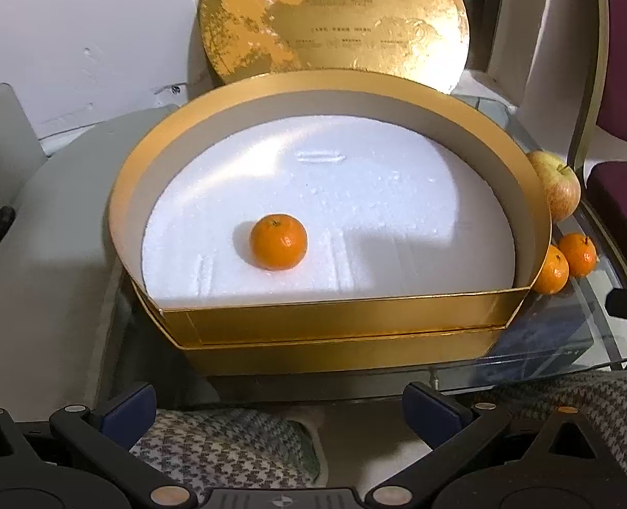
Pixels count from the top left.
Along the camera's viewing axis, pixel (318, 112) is 17.2 in out.
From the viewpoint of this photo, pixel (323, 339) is 8.9 in away.
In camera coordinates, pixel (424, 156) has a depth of 15.5 in.
